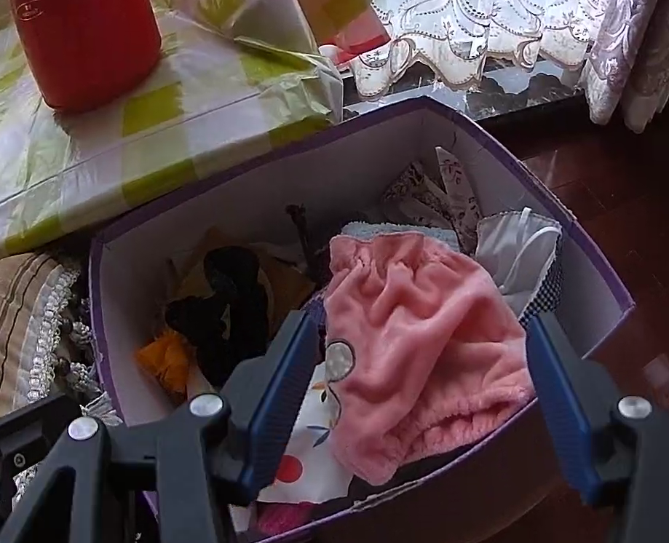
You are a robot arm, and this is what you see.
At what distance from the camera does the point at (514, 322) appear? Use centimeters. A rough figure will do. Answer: The camera is 27 cm from the point at (514, 322).
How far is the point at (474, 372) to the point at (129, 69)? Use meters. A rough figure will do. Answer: About 0.37 m apart.
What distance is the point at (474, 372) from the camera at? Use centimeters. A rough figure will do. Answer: Depth: 25 cm.
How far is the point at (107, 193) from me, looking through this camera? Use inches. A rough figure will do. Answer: The camera is 11 in from the point at (107, 193).
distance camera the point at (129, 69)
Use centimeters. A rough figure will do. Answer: It's about 34 cm away.
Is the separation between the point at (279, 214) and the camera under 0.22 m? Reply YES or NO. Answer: NO
